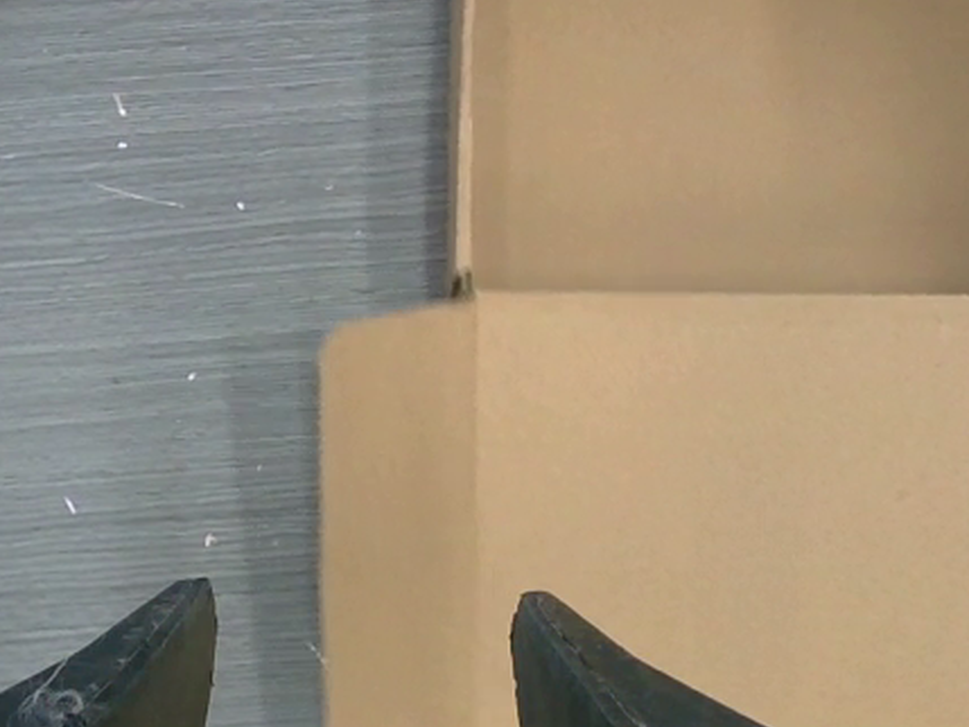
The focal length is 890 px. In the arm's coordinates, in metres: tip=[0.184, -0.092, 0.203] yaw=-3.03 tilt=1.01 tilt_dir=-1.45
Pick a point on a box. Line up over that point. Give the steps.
Box: at (744, 393)
Where the gripper would land: (360, 601)
Gap right in the image ≈ 0.125 m
Gap up in the image ≈ 0.068 m
Image right, in the arm's axes = (cos(yaw), sin(yaw)) = (cos(-3.03), sin(-3.03)) = (-0.994, -0.111)
Image up, in the arm's axes = (-sin(yaw), cos(yaw)) = (0.111, -0.994)
Move = gap right * image right + gap up * image up = 0.125 * (-0.994, -0.111) + 0.068 * (0.111, -0.994) = (-0.117, -0.081) m
Goal = tip + move = (0.184, -0.092) + (-0.117, -0.081) = (0.067, -0.173) m
Distance to move = sqrt((-0.117)^2 + (-0.081)^2) = 0.142 m
Lined up to begin with (within 0.02 m)? 0.142 >= 0.02, so no
